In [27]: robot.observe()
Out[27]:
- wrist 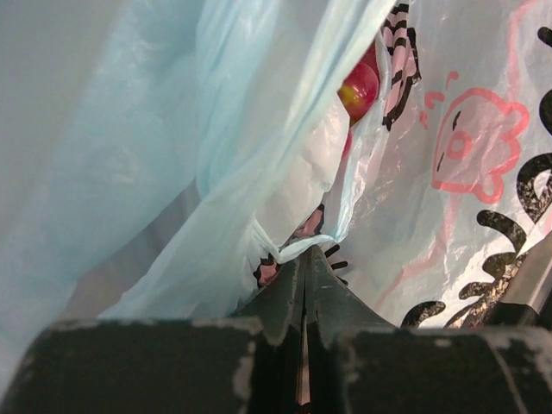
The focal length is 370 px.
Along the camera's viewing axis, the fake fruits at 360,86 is 13.2 cm out.
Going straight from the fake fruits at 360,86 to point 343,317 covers 8.8 cm.
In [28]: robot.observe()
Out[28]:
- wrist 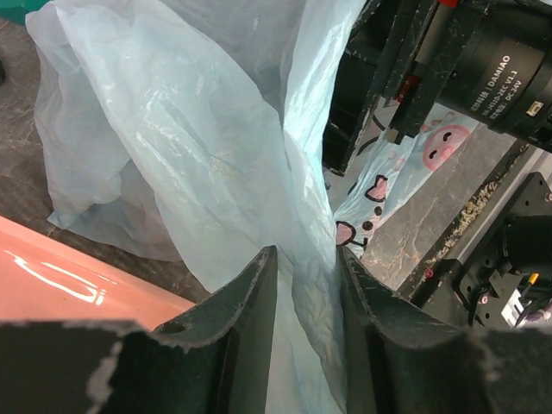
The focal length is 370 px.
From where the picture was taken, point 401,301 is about 8.8 cm away.
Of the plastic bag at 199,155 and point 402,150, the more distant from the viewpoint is point 402,150.
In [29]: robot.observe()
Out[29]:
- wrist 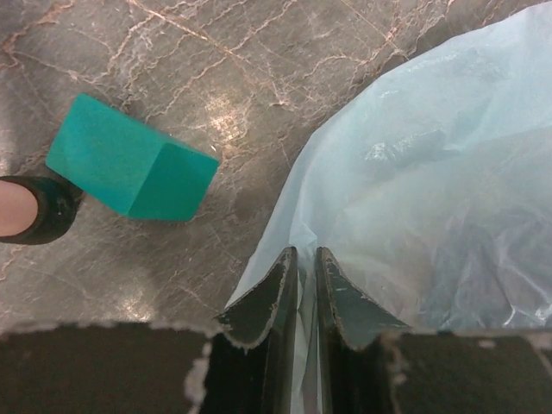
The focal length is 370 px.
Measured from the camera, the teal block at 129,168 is 11.3 cm away.
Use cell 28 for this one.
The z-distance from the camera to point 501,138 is 41.7 cm.
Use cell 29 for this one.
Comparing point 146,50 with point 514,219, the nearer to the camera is point 146,50.
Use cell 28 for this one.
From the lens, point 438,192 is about 37.0 cm away.
